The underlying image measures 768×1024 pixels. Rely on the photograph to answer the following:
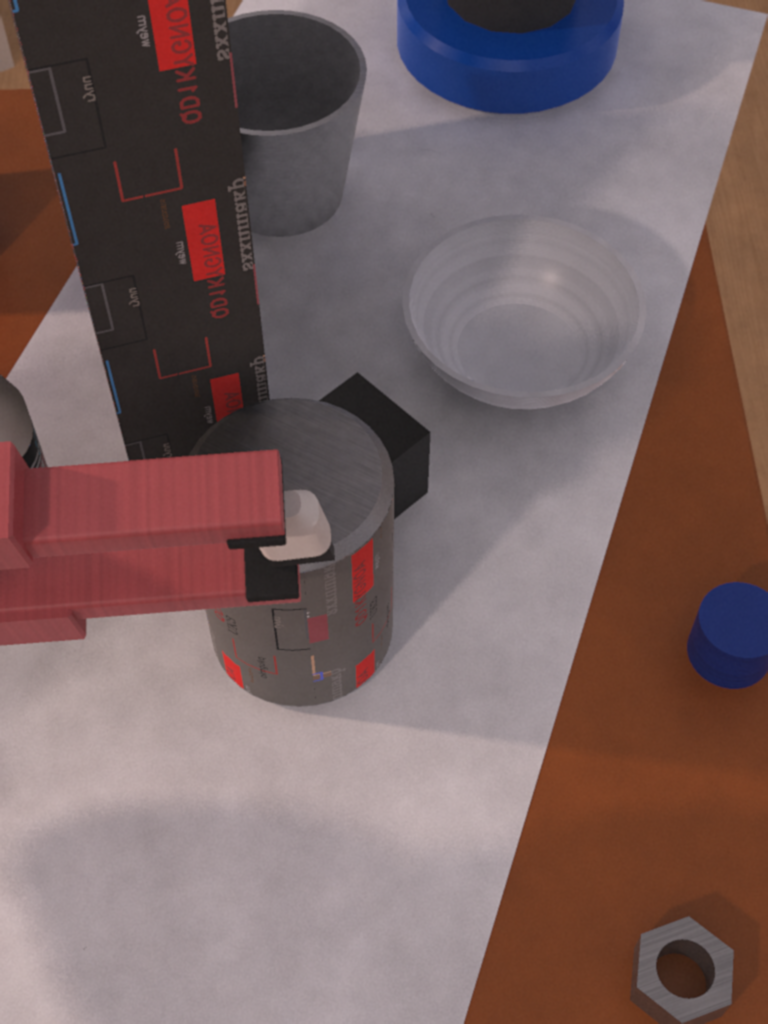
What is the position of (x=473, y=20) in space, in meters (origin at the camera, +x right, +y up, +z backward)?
(0.047, 0.256, -0.739)

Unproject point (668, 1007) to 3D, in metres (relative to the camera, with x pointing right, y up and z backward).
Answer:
(0.097, -0.168, -0.482)

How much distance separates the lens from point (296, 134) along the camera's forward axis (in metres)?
0.636

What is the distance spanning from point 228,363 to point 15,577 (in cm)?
11.8

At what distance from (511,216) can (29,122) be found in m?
0.272

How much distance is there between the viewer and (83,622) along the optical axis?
450mm

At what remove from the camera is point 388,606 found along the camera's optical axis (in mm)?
544

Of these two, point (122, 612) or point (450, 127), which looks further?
point (450, 127)

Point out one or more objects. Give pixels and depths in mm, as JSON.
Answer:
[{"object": "can", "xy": [335, 594], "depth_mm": 494}, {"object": "cylinder", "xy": [731, 636], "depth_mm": 551}]

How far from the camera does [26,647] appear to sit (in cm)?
57.8

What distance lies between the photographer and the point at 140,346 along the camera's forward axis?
48.8 cm

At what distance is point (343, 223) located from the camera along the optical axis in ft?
2.330

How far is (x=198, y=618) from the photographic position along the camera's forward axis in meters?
0.585

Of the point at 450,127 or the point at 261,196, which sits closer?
the point at 261,196

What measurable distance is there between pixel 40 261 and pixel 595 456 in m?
0.288

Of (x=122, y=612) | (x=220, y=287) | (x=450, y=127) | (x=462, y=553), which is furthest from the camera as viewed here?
(x=450, y=127)

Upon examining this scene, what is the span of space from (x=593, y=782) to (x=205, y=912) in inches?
6.06

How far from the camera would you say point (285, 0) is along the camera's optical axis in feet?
2.650
